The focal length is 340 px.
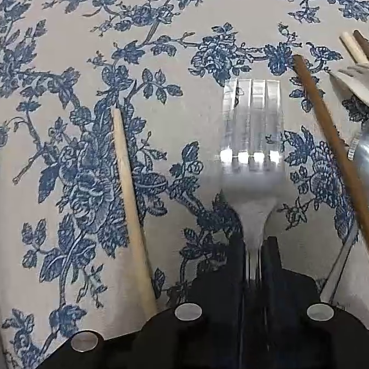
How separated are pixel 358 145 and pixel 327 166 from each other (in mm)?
18

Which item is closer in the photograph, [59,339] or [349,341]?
[349,341]

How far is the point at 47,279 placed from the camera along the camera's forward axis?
0.447 feet

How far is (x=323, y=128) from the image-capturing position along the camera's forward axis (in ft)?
0.487

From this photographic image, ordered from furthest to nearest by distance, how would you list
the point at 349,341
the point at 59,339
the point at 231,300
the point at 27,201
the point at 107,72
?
the point at 107,72 > the point at 27,201 > the point at 59,339 > the point at 231,300 > the point at 349,341

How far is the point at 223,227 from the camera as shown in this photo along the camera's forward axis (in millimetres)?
137

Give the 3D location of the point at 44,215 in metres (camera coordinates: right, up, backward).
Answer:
(-0.066, -0.015, -0.148)

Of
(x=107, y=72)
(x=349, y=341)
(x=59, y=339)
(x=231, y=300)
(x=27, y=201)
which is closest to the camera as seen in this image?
(x=349, y=341)

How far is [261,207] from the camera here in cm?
13.1

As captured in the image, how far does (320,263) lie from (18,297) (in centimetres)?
13.3

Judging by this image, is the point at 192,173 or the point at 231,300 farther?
the point at 192,173

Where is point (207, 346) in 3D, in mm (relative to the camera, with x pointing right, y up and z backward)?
(4, -39, -75)

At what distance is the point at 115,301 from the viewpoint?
13.0cm

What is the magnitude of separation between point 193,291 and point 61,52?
16.7 centimetres

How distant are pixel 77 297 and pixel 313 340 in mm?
98

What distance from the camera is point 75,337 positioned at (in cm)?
7.7

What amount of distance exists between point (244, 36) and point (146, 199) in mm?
110

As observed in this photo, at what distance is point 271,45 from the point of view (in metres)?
0.174

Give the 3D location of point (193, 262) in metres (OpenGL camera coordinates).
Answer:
(0.003, -0.031, -0.133)

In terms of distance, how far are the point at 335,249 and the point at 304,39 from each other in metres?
0.122

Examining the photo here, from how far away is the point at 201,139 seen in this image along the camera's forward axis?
0.154 meters

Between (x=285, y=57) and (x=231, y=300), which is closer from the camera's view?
(x=231, y=300)

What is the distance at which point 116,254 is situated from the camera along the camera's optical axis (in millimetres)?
138
